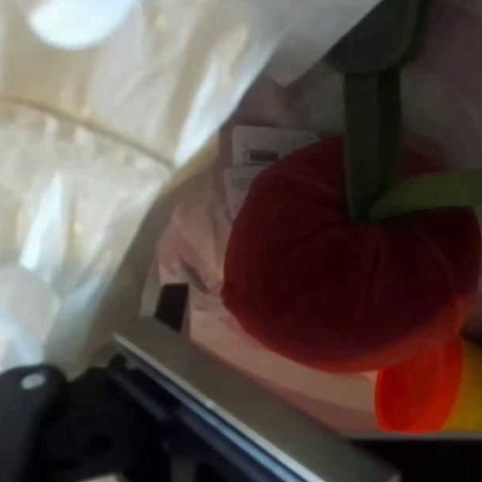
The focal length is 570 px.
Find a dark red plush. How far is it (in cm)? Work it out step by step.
Location: (352, 285)
Endpoints: (247, 196), (457, 339)
Span in pixels = sqrt((457 - 247)^2 + (339 - 196)^2) = 254 px
Actual span ≈ 8.1 cm
Depth = focal length * actual span / span in pixels = 570 * 8.1 / 254 = 18.2 cm
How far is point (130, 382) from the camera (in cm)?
10.6
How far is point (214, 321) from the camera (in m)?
0.28
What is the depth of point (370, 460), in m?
0.07
